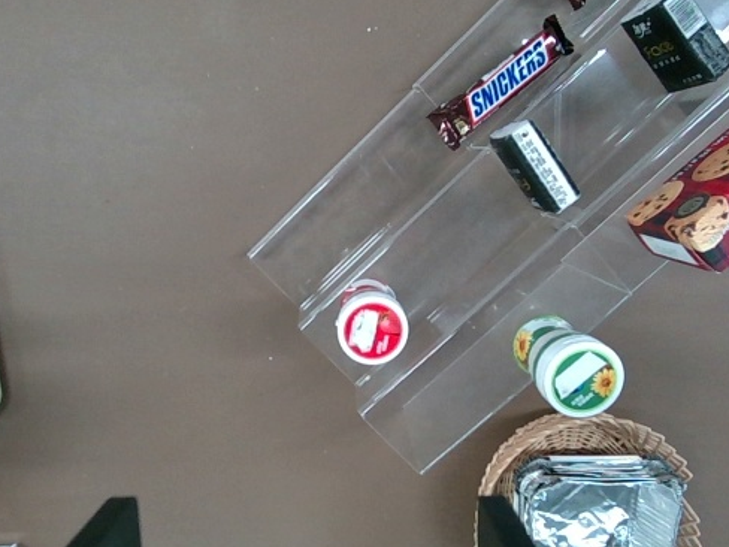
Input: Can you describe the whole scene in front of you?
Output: You are looking down at a clear plastic tiered stand on a plain brownish-grey surface, with packaged items placed on its steps. They include a candy bar, dark boxes, a red box with cookies pictured on it, and white-lidded containers with red and green labels. Below the stand is a round woven basket holding something shiny and silver, and the dark tips of your gripper show at the bottom edge.
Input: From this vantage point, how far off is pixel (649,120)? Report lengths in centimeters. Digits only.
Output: 57.8
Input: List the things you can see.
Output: Clear tiered stand, Snickers bar, two dark boxes, red cookie box, container with red label, container with green sunflower label, wicker basket, silver foil package
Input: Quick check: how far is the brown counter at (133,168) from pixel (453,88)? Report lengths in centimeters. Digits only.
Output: 31.7
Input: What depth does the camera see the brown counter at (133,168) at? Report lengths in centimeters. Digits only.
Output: 57.8
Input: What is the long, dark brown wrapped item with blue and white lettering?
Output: It is a Snickers chocolate bar.
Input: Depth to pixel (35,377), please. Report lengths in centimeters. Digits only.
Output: 61.7
